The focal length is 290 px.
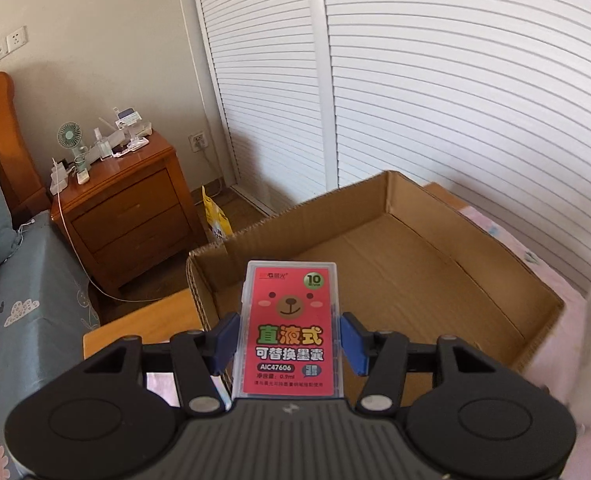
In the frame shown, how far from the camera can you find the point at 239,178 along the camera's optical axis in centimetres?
148.2

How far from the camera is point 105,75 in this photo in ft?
2.87

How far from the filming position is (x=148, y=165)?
0.84m

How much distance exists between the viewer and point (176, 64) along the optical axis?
1.05 meters

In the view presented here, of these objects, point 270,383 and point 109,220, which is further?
point 109,220

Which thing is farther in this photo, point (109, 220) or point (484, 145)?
point (109, 220)

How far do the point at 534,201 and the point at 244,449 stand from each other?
0.53 metres

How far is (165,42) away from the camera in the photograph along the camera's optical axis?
3.154ft

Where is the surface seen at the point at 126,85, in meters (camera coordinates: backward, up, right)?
(-0.961, 0.661, -0.709)

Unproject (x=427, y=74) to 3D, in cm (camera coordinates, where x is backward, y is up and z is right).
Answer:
(-41.7, 29.3, 23.2)

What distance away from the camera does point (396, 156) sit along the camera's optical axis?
1.915 ft

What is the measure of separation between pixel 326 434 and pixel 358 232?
0.31m

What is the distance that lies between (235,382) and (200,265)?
16.6 cm

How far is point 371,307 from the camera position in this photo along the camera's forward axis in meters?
0.27

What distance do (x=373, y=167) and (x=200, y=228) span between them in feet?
2.40

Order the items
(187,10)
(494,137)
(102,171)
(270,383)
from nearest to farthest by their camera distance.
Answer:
(270,383) < (494,137) < (102,171) < (187,10)

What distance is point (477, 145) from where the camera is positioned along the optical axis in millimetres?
413

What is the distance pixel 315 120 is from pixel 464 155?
0.44 metres

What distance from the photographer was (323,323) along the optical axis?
0.15 m

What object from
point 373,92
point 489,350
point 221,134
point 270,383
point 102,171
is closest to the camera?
point 270,383

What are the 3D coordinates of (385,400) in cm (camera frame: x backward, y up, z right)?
(-6.0, -3.8, 2.2)

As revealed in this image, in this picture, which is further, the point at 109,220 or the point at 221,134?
the point at 221,134

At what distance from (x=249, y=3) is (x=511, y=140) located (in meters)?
0.81
